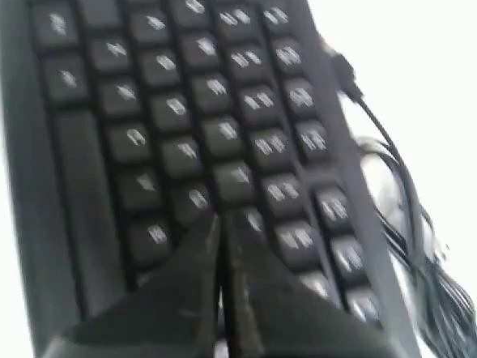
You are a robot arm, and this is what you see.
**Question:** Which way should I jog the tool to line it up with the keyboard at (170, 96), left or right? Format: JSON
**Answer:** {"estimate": "left"}

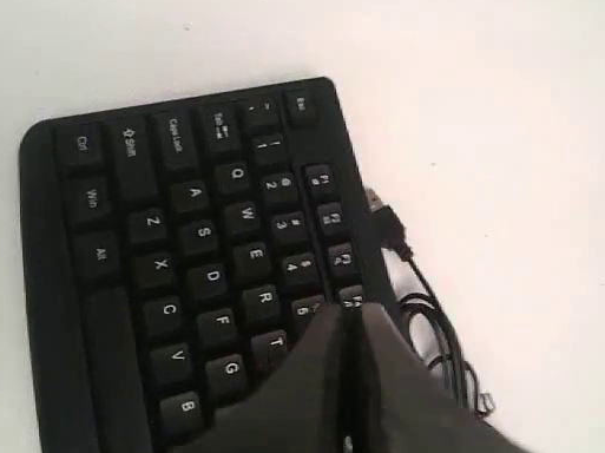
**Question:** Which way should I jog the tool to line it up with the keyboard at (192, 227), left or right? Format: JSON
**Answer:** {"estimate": "left"}

